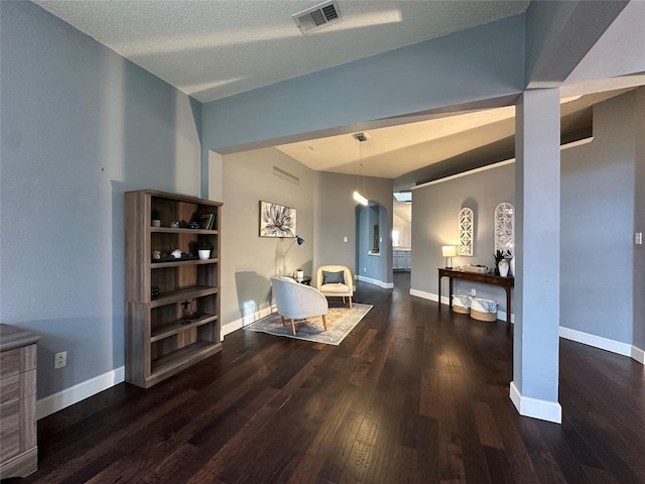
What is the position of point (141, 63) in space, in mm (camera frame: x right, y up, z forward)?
(-1681, 1663, 2365)

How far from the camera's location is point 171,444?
5.14ft

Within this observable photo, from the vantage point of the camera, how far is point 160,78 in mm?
2590

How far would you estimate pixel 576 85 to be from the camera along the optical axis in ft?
5.77

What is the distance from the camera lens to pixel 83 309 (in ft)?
6.70

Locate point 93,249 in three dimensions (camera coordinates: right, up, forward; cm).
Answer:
(-189, -6, 210)

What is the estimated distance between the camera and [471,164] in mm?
5734

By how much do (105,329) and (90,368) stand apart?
305 mm

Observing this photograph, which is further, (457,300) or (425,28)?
(457,300)

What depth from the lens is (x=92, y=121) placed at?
6.84 feet

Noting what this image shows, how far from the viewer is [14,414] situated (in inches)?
51.6

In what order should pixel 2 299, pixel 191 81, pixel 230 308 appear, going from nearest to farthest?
pixel 2 299 → pixel 191 81 → pixel 230 308

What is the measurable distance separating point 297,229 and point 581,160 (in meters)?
4.29

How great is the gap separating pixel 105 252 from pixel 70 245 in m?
0.25

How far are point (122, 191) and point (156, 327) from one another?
1332 millimetres

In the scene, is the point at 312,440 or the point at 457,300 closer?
the point at 312,440

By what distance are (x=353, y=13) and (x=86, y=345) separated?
129 inches

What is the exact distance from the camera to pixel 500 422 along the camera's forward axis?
1736mm

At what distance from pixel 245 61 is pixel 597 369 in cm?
444

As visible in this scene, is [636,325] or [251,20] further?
[636,325]

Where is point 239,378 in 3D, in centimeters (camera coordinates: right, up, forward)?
(-76, -125, 233)

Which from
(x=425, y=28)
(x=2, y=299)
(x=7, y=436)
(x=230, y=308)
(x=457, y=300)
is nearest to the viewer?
(x=7, y=436)

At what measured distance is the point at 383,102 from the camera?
2211 mm
